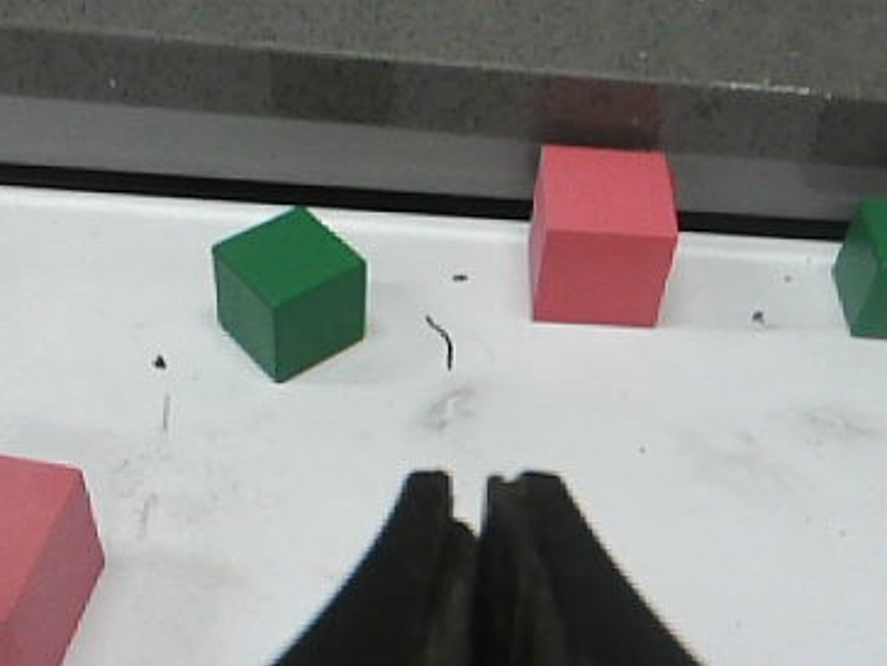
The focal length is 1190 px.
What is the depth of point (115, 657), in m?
0.420
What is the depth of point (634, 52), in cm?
55.8
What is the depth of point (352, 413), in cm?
50.8
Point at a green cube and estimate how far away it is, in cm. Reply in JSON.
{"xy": [286, 279], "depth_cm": 49.3}
